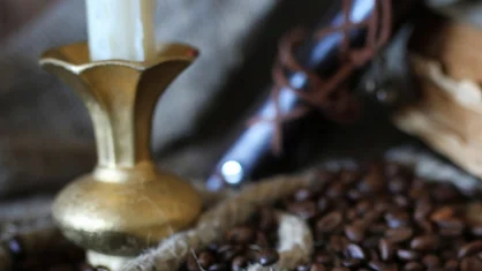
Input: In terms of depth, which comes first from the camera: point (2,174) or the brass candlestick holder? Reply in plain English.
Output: The brass candlestick holder is closer.
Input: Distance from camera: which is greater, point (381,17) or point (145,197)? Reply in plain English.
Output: Probably point (381,17).
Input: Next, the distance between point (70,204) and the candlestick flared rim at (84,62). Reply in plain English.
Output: My estimate is 0.051 m.
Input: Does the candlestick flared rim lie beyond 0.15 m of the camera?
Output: Yep
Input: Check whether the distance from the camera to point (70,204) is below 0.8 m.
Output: Yep
